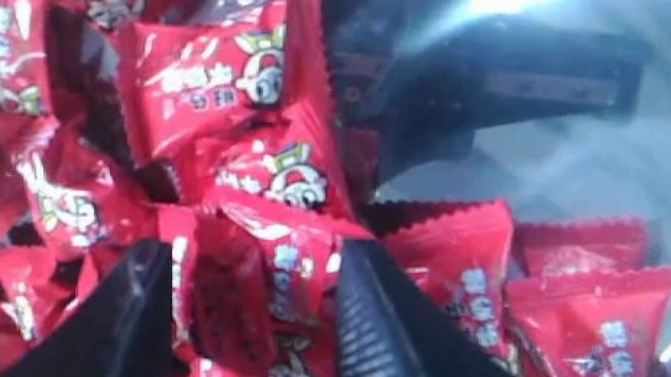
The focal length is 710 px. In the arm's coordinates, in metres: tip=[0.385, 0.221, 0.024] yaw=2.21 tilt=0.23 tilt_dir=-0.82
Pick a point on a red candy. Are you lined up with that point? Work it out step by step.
Red candy: pixel (589, 325)
Going straight down, the gripper lands at: (276, 236)
Error right in the picture ≈ 0.060 m
Error up in the picture ≈ -0.015 m
Picture right, in the arm's axes = (cos(yaw), sin(yaw)) = (cos(2.21), sin(2.21)) = (-0.597, 0.803)
Picture up, in the arm's axes = (-sin(yaw), cos(yaw)) = (-0.803, -0.597)
Move = error right × picture right + error up × picture up = 0.060 × (-0.597, 0.803) + (-0.015) × (-0.803, -0.597) = (-0.024, 0.057) m
Target = tip + move = (0.385, 0.221) + (-0.024, 0.057) = (0.361, 0.278) m
Distance to move = √((-0.024)² + 0.057²) = 0.062 m
Lined up (within 0.02 m)? 0.062 ≥ 0.02, so no
